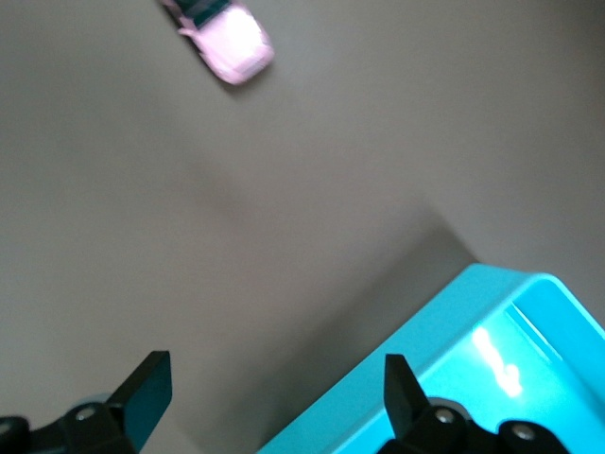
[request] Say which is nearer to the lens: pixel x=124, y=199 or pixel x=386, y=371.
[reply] Pixel x=386, y=371.
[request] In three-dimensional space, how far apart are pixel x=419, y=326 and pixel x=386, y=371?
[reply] ~20.0 centimeters.
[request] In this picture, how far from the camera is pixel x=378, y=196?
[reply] ~34.4 centimeters.
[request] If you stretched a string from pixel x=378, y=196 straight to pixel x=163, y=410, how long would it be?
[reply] ~25.8 centimeters.
